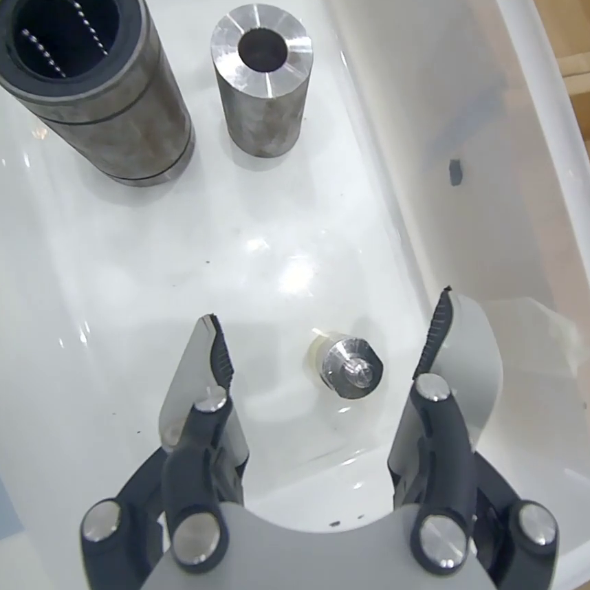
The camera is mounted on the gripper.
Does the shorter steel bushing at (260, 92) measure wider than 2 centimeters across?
yes

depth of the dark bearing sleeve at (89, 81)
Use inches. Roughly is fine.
That's 4 inches.

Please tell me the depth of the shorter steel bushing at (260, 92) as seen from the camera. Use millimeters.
It's about 121 millimeters away.

